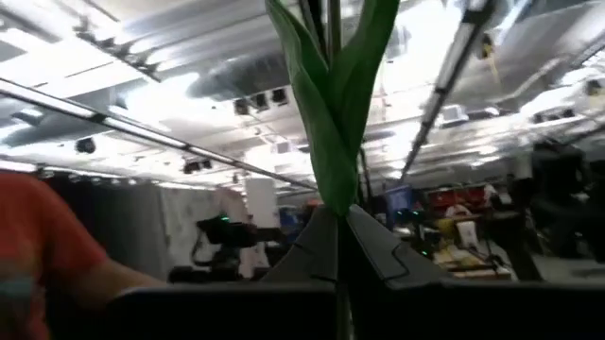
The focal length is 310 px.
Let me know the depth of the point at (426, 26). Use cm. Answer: Roughly 257.6 cm from the viewpoint.
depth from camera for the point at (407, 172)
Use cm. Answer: About 461.2 cm from the camera.
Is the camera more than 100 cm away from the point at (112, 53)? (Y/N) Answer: Y
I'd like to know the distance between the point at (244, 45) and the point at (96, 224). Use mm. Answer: Around 1736 mm, point to point.
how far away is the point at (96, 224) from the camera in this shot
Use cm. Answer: Maybe 205.0 cm.
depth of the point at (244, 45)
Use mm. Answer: Depth: 2530 mm.
